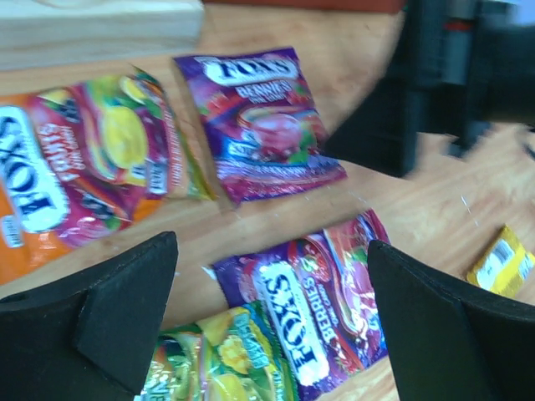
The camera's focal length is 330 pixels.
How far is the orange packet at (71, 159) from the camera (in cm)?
24.9
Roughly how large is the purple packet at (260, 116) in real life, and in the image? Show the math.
Actual span ~ 15.0 cm
Edges: (237, 55), (289, 194)
Apparent span = sqrt((289 - 237)**2 + (194 - 55)**2) = 148 px
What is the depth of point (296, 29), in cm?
38.9
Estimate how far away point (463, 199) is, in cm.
41.3
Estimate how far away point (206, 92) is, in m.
0.293
